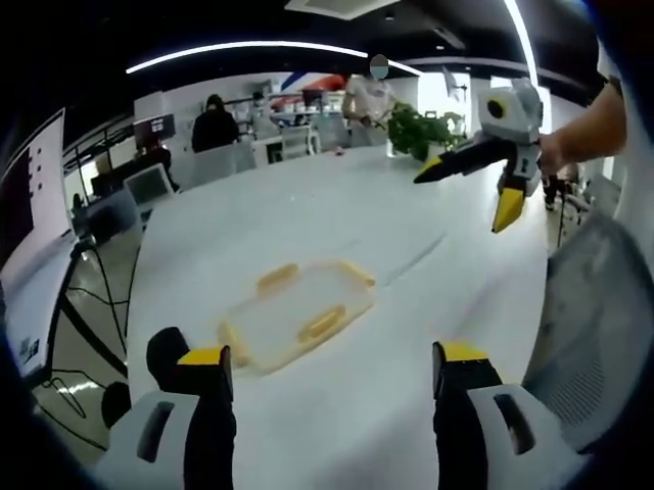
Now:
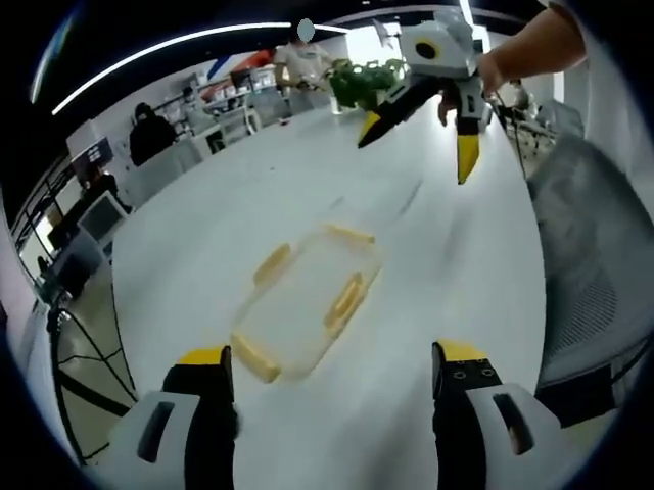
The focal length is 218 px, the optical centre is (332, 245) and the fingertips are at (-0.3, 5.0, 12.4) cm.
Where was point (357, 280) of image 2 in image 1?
[338, 311]
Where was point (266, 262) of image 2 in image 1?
[272, 274]
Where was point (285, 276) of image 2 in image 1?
[285, 292]
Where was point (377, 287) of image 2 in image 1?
[360, 322]
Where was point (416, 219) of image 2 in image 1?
[423, 272]
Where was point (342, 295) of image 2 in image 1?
[319, 319]
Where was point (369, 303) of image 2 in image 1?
[345, 334]
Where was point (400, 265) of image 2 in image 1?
[388, 310]
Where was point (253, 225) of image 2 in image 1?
[277, 240]
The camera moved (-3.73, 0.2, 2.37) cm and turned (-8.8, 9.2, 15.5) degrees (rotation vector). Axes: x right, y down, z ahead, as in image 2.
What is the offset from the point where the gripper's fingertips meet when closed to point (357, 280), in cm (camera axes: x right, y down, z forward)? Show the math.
In image 1: (338, 311)
Lens distortion: small
With the camera's turn undone = (338, 311) rotated by (8.8, -9.2, -15.5) degrees = (316, 277)
Shift in x = 316 - 357 = -41 px
Pixels from centre = 316 - 332 = -16 px
Depth = (focal length * move right - pixels from centre * move ahead) / shift = (218 * (-3.73) - (-16) * 2.37) / (-41) = (-813.14 - (-37.92)) / (-41) = -775.22 / (-41) = 18.9 cm
Right of the camera = (x - centre x) * depth / focal length = (357 - 332) * 18.9 / 218 = 2.2 cm
Down from the camera = (y - centre y) * depth / focal length = (280 - 245) * 18.9 / 218 = 3.0 cm
Offset = (right, down, depth) - fingertips = (2.2, 3.0, 18.9) - (-0.3, 5.0, 12.4) = (2.5, -2.0, 6.5) cm
Would closing now pinch that exact spot? no
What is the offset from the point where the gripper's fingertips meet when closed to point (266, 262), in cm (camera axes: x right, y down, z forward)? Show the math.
In image 1: (272, 274)
Lens distortion: small
With the camera's turn undone = (272, 274) rotated by (8.8, -9.2, -15.5) degrees = (240, 262)
Shift in x = 240 - 266 = -26 px
Pixels from centre = 240 - 332 = -92 px
Depth = (focal length * move right - pixels from centre * move ahead) / shift = (218 * (-3.73) - (-92) * 2.37) / (-26) = (-813.14 - (-218.04)) / (-26) = -595.1 / (-26) = 22.9 cm
Right of the camera: about -7.2 cm
Down from the camera: about 1.9 cm
Offset = (right, down, depth) - fingertips = (-7.2, 1.9, 22.9) - (-0.3, 5.0, 12.4) = (-6.9, -3.1, 10.5) cm
Would closing now pinch that exact spot? no
